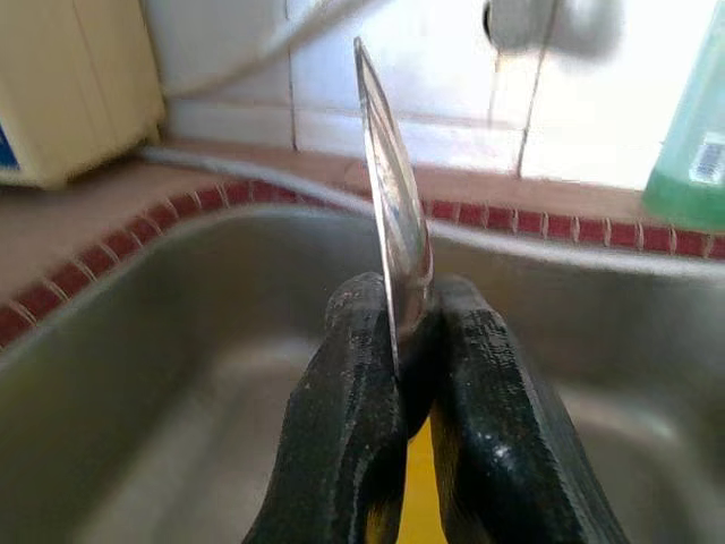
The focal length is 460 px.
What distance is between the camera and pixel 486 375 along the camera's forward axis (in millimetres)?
61

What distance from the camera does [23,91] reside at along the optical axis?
256mm

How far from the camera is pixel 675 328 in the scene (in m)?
0.28

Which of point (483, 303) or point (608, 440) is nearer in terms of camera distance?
point (483, 303)

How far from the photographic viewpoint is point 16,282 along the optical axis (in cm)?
23.2

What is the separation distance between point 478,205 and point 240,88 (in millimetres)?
223

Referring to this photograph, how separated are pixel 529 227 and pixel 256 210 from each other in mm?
190

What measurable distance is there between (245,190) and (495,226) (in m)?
0.18

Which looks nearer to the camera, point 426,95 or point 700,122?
point 700,122

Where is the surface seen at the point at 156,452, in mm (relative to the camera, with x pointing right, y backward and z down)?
(-139, -306, 128)

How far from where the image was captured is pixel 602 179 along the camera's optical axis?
350 mm

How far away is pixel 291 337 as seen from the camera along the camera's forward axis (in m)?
0.38

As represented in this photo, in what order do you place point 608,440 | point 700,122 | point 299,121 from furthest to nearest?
point 299,121
point 608,440
point 700,122

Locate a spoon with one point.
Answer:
(391, 217)

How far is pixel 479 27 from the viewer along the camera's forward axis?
1.045ft

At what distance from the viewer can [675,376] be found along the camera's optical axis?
30.0 centimetres

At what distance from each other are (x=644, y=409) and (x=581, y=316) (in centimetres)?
9.4

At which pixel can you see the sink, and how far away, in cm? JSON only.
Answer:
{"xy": [171, 374], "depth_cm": 31.8}

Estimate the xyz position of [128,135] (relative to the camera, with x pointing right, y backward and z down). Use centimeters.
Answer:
(-17.4, -33.8, -9.8)
